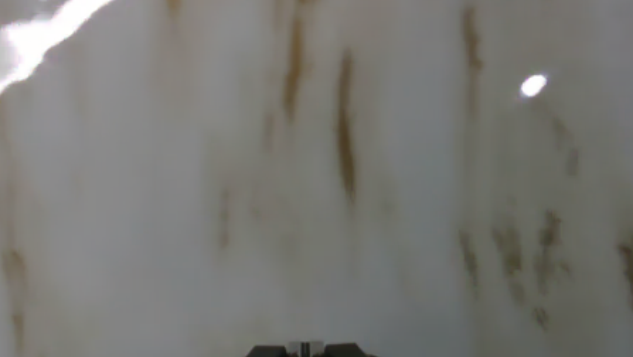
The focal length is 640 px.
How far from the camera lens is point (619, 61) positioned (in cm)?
29.4

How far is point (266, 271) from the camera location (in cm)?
29.3

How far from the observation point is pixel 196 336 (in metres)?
0.293

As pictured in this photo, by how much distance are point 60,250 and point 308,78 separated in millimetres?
138

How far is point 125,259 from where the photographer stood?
0.294 m

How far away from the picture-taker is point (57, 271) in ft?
0.964

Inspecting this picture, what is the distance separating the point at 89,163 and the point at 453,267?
17.4cm

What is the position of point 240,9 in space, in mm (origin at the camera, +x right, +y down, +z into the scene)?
(-36, -79, 297)

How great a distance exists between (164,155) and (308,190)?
68 mm

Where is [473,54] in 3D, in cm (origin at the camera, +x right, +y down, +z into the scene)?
(7.3, -5.7, 29.5)

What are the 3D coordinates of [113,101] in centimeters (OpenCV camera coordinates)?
(-9.4, -3.6, 29.6)

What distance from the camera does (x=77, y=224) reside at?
294 millimetres

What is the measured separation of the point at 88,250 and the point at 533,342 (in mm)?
207

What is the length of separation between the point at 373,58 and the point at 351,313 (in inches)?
4.63

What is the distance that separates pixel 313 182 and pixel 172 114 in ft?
0.239

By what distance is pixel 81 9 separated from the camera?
0.977 ft

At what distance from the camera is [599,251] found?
0.959 feet

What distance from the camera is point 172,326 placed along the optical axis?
293 mm
